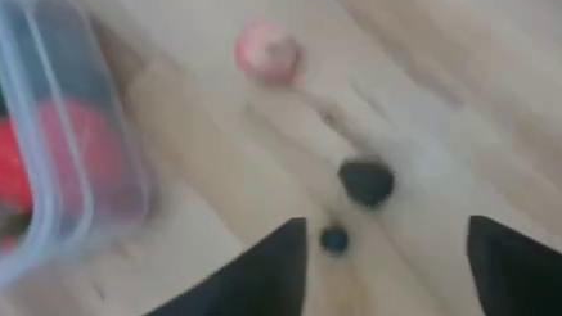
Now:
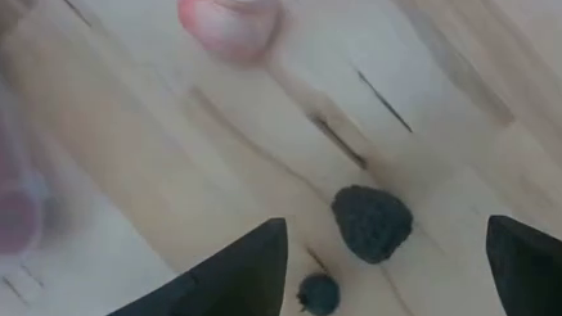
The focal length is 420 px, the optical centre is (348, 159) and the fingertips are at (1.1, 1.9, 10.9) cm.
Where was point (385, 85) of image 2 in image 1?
[369, 90]
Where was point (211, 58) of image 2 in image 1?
[256, 84]
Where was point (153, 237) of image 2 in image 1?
[222, 211]
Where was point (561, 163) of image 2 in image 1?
[501, 130]
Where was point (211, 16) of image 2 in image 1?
[255, 57]
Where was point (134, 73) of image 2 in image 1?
[208, 101]
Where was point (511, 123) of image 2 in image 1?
[461, 106]
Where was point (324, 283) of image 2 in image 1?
[336, 228]
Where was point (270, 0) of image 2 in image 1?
[291, 43]
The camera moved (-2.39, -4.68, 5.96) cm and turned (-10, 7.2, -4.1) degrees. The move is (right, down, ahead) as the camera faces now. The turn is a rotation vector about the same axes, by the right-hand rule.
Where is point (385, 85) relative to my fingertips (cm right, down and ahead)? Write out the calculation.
Match in image 1: (369, 90)
Lens distortion: small
With the camera's turn undone = (369, 90) rotated by (10, -7.2, 4.1) degrees = (324, 11)
Shift in y = 11 − 85 = -74 px
Pixels from centre = 11 − 159 = -148 px
Depth = (focal length × move down − pixels from centre × move ahead) ÷ shift = (420 × (-4.68) − (-148) × 5.96) ÷ (-74) = (-1965.6 − (-882.08)) ÷ (-74) = -1083.52 ÷ (-74) = 14.6 cm
Right of the camera = (x − centre x) × depth ÷ focal length = (385 − 348) × 14.6 ÷ 420 = 1.3 cm
Down from the camera = (y − centre y) × depth ÷ focal length = (85 − 159) × 14.6 ÷ 420 = -2.6 cm
Offset = (right, down, depth) − fingertips = (1.3, -2.6, 14.6) − (1.1, 1.9, 10.9) = (0.2, -4.5, 3.7) cm
Between the fingers? no
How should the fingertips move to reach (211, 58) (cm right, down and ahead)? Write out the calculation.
Match in image 1: (256, 84)
Lens distortion: small
With the camera's turn undone = (256, 84) rotated by (10, -7.2, 4.1) degrees = (201, -8)
Shift in y = -8 − 58 = -66 px
Pixels from centre = -8 − 159 = -167 px
Depth = (focal length × move down − pixels from centre × move ahead) ÷ shift = (420 × (-4.68) − (-167) × 5.96) ÷ (-66) = (-1965.6 − (-995.32)) ÷ (-66) = -970.28 ÷ (-66) = 14.7 cm
Right of the camera = (x − centre x) × depth ÷ focal length = (211 − 348) × 14.7 ÷ 420 = -4.8 cm
Down from the camera = (y − centre y) × depth ÷ focal length = (58 − 159) × 14.7 ÷ 420 = -3.5 cm
Offset = (right, down, depth) − fingertips = (-4.8, -3.5, 14.7) − (1.1, 1.9, 10.9) = (-5.9, -5.4, 3.8) cm
Between the fingers? no
